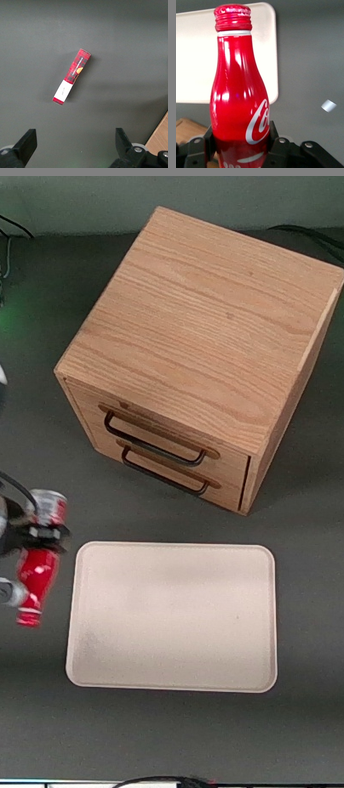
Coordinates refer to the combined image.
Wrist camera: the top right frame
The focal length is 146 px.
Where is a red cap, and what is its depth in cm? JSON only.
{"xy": [232, 16], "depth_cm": 9.7}
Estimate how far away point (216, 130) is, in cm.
11.1
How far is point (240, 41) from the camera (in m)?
0.100
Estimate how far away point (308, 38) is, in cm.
36.0
